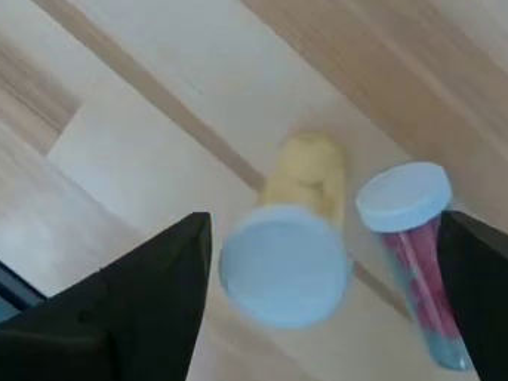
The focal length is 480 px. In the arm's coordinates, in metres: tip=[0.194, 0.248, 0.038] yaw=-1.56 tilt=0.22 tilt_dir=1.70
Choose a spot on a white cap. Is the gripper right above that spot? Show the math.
White cap: at (405, 197)
Spot straight below the gripper: (329, 231)
Offset right in the picture ~ 0.017 m
Offset up in the picture ~ -0.002 m
Picture right, in the arm's axes = (cos(yaw), sin(yaw)) = (cos(-1.56), sin(-1.56)) = (0.011, -1.000)
Picture up, in the arm's axes = (-sin(yaw), cos(yaw)) = (1.000, 0.011)
Move = offset right * picture right + offset up * picture up = 0.017 * (0.011, -1.000) + (-0.002) * (1.000, 0.011) = (-0.002, -0.017) m
Goal = tip + move = (0.194, 0.248) + (-0.002, -0.017) = (0.192, 0.231) m
Distance to move = sqrt((-0.002)**2 + (-0.017)**2) = 0.017 m
Lined up (within 0.02 m)? 0.017 < 0.02, so yes
